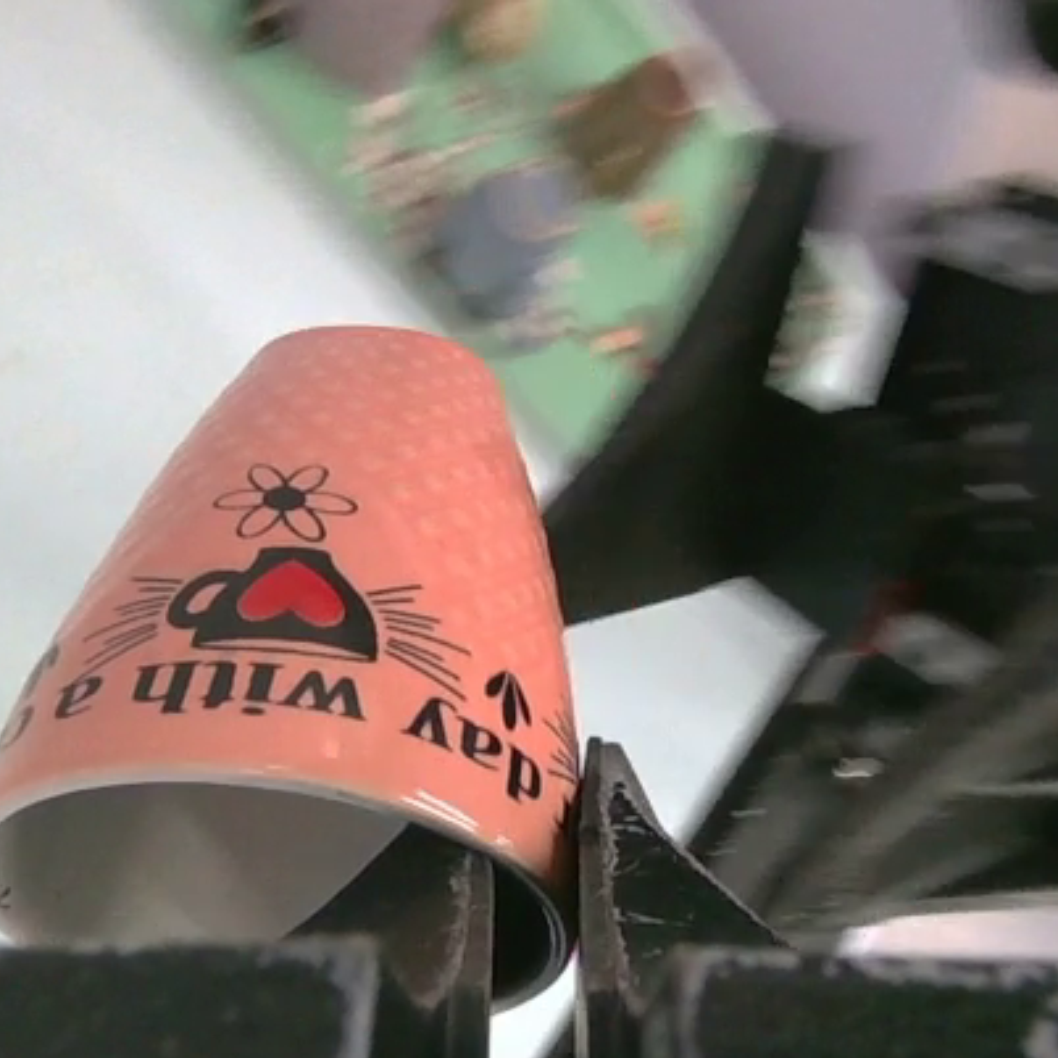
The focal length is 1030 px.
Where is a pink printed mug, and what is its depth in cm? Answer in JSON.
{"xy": [303, 659], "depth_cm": 10.4}
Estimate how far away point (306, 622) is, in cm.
10.7
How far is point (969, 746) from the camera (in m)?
0.151
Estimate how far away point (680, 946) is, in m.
0.078
